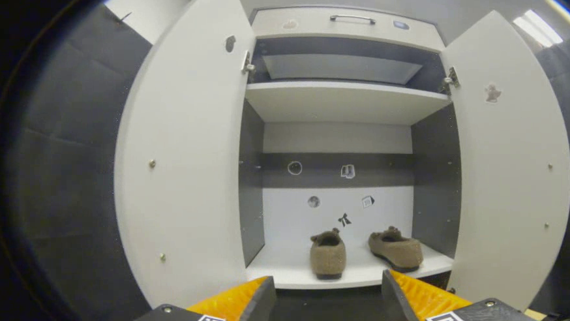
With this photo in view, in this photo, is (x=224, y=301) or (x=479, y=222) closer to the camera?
(x=224, y=301)

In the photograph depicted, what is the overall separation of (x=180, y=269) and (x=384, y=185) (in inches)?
24.56

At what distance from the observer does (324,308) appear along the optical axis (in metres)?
0.450

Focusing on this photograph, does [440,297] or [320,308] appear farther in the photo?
[320,308]

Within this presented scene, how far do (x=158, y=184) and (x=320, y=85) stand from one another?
0.380 metres

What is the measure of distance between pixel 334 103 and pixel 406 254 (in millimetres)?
441

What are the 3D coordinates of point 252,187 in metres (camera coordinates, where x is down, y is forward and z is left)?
(0.080, 0.544, 0.087)

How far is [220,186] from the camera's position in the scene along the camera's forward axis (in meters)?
0.329

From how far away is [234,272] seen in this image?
1.090 ft

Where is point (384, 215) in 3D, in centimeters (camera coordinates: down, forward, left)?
(20.5, 60.5, -32.3)

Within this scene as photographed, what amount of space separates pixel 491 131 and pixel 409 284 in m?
0.373

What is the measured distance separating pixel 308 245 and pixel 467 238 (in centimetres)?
47.3

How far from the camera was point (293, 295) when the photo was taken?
0.539 metres

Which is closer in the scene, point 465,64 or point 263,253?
point 465,64

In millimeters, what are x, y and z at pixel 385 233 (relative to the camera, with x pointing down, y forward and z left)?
(214, 457, -253)

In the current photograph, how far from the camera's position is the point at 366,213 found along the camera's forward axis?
0.615 m

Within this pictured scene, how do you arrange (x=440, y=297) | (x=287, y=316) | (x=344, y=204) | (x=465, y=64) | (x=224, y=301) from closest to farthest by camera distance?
(x=440, y=297)
(x=224, y=301)
(x=465, y=64)
(x=287, y=316)
(x=344, y=204)

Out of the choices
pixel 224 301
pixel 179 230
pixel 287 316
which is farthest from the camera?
pixel 287 316

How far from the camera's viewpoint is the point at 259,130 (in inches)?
24.76

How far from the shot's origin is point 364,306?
1.399 feet

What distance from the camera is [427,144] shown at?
1.695 feet

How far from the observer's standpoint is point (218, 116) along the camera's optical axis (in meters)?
0.317

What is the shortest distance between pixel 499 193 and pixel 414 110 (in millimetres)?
353
